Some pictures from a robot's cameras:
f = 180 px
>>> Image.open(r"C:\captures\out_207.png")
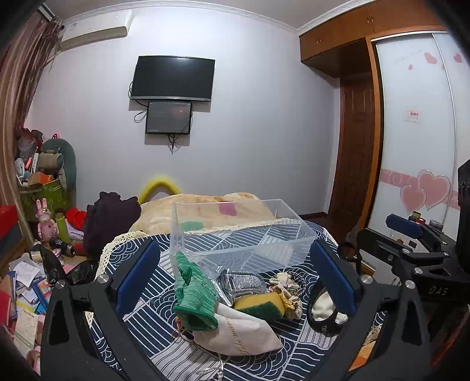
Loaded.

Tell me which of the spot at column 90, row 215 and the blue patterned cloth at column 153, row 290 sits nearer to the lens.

The blue patterned cloth at column 153, row 290 is closer.

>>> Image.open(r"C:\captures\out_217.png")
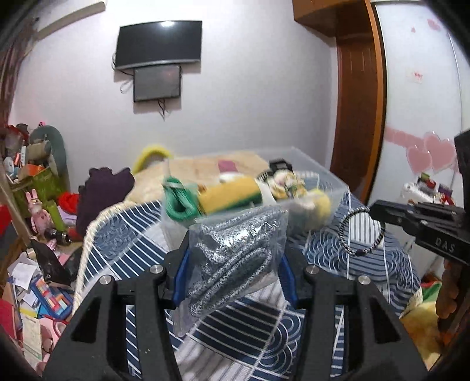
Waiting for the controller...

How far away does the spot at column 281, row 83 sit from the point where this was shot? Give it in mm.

The camera is 1587 mm from the spot at column 281, row 83.

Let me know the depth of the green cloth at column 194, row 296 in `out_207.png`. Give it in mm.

Depth: 156 mm.

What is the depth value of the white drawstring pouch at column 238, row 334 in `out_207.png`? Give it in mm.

Close to 149 mm.

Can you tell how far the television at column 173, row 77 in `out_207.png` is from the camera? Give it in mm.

1286 mm from the camera.

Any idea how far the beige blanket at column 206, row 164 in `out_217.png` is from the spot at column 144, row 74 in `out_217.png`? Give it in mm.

Somewhere around 1322 mm.

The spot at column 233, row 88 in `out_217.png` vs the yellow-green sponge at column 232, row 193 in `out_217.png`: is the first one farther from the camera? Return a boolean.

true

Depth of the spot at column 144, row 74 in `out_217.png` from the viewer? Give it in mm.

1068 mm, roughly.

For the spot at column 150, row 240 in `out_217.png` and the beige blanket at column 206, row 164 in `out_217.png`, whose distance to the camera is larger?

The beige blanket at column 206, row 164 in `out_217.png`, I'd say.

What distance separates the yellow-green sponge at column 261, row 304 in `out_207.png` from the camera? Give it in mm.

Approximately 187 mm.

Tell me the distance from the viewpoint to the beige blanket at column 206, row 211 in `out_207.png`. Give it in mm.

The beige blanket at column 206, row 211 in `out_207.png` sits about 393 mm away.

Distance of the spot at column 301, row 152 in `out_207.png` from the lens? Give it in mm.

I'd estimate 1999 mm.

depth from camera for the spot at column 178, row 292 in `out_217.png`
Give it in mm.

Close to 67 mm.

